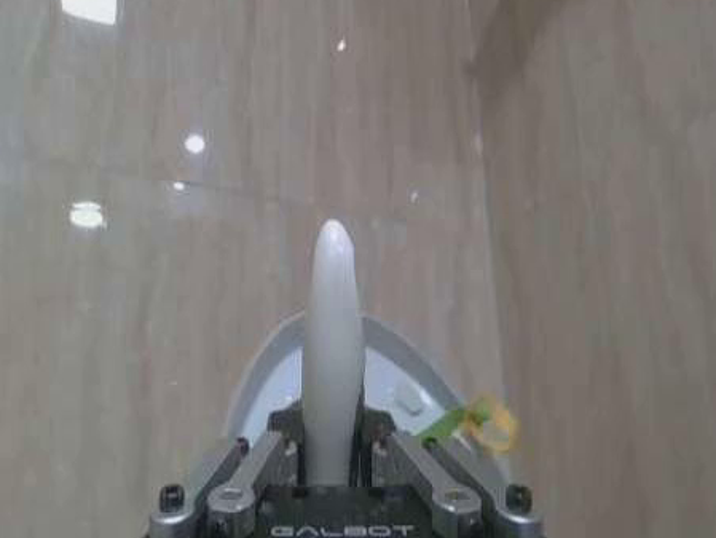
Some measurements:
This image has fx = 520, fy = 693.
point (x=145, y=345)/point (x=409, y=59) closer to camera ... point (x=145, y=345)
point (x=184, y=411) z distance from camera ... 81.1 cm
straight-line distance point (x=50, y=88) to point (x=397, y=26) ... 77.1 cm
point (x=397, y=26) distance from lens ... 124.2 cm
